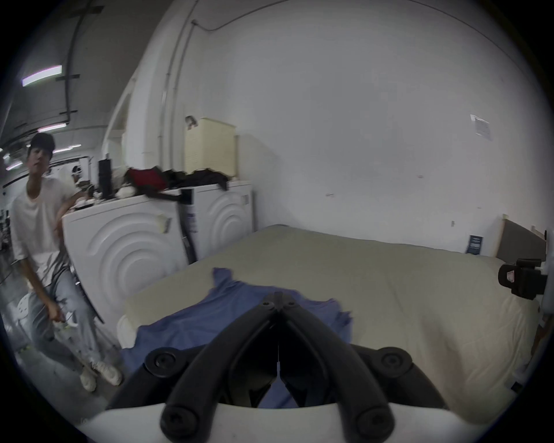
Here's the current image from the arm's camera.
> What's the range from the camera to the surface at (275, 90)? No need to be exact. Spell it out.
one hundred six centimetres
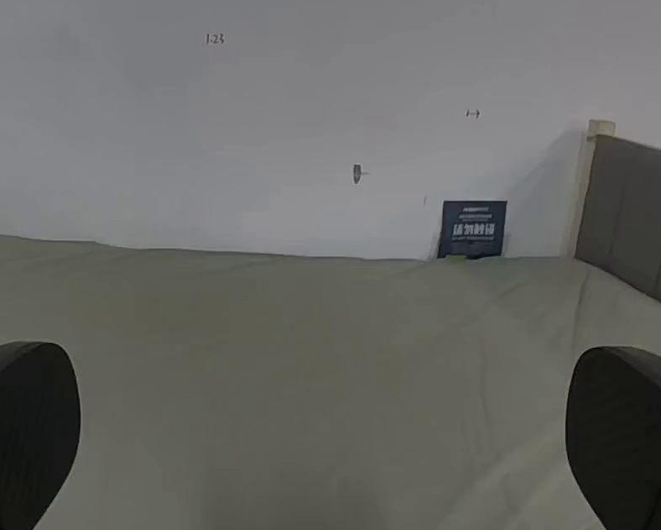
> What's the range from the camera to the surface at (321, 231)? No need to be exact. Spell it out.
one hundred eleven centimetres
